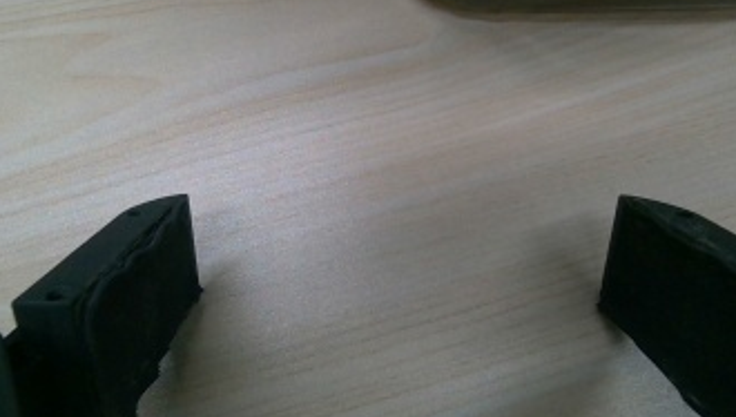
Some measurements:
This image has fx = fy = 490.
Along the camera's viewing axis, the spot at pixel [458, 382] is 9.8 cm out.
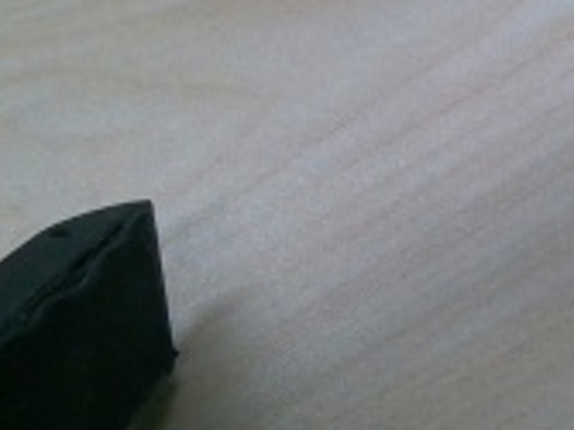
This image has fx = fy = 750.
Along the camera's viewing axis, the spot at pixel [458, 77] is 11.6 cm out.
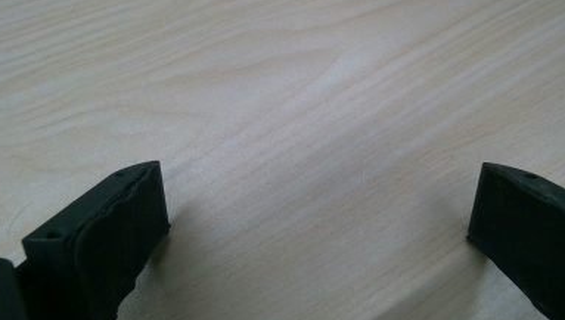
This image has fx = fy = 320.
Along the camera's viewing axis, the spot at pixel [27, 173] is 11.0 cm out.
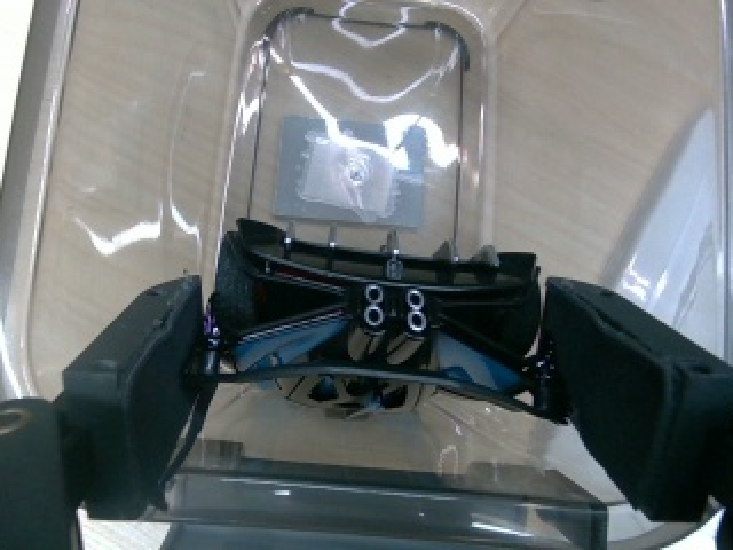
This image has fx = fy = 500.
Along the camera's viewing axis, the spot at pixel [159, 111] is 23.5 cm out.
